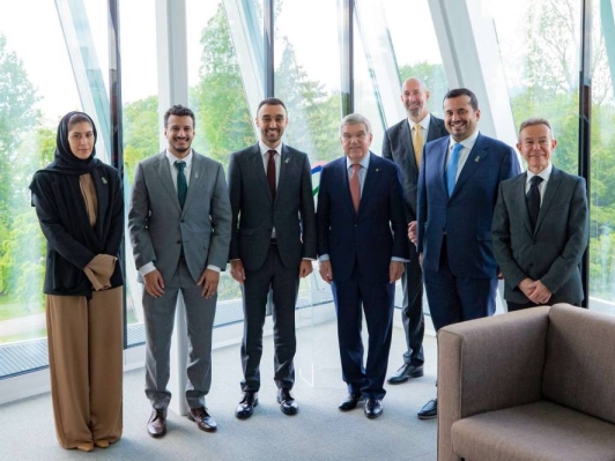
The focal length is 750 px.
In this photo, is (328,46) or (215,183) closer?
(215,183)

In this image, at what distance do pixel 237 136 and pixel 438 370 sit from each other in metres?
3.79

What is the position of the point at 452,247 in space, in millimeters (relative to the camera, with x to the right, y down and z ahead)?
(792, 95, 4108)

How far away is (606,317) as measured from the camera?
10.6ft

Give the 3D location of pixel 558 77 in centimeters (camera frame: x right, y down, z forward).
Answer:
(165, -100, 495)

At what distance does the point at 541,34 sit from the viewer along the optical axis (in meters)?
5.04

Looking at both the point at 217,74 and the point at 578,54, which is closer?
the point at 578,54

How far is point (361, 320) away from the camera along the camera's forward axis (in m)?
4.60

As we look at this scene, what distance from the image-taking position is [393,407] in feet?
15.0

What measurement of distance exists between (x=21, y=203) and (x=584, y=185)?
3489mm

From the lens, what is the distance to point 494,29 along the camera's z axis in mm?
5277

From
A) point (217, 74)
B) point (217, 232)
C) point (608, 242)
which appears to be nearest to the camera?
point (217, 232)

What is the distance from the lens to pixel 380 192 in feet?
14.3

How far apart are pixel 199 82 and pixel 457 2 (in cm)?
227

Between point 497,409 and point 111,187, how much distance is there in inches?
87.5

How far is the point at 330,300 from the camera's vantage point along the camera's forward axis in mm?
6477

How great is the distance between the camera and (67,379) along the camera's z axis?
3903 mm

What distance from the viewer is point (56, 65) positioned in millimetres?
5046

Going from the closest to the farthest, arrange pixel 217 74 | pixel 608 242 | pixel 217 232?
pixel 217 232, pixel 608 242, pixel 217 74

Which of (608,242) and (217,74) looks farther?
(217,74)

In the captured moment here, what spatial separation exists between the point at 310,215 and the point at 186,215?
0.74m

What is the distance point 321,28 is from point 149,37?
1904 millimetres

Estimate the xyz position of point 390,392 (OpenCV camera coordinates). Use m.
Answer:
(0.54, 1.05, 4.87)
